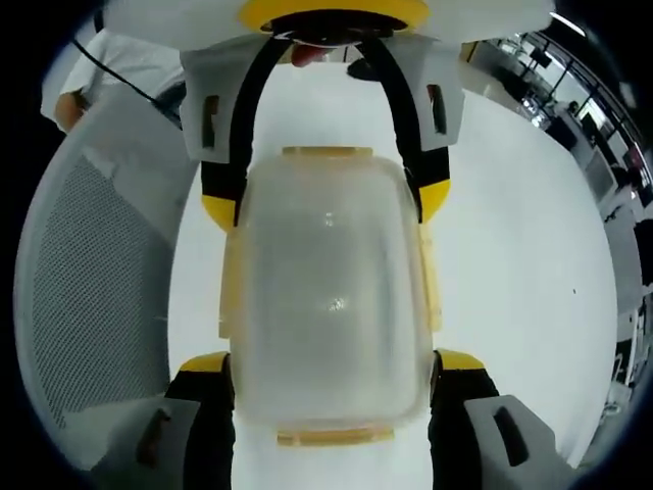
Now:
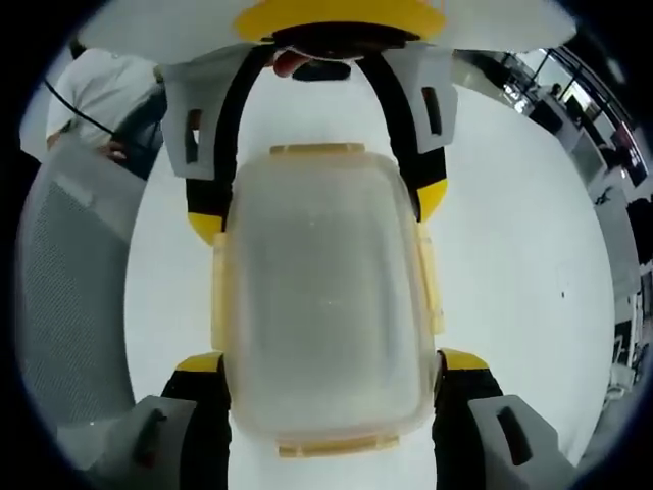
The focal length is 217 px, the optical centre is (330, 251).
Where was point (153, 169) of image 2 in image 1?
hidden
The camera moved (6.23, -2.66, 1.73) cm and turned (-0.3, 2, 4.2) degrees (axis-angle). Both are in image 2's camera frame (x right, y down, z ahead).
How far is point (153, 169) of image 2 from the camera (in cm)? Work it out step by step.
Match in image 1: hidden, so can't triangulate
Estimated depth ≈ 20.7 cm
